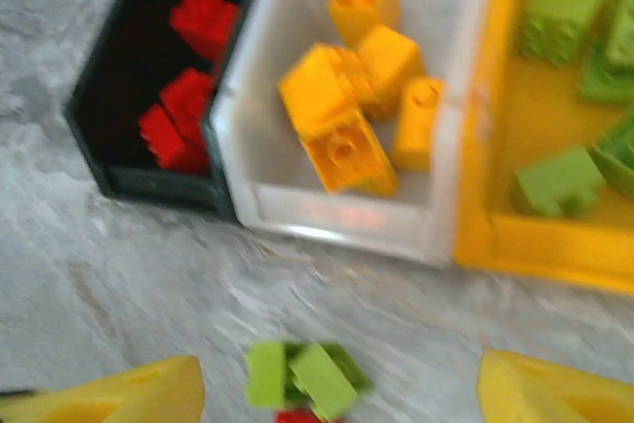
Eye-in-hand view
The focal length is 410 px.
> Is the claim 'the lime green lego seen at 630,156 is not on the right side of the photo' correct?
no
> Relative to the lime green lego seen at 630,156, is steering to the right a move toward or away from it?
toward
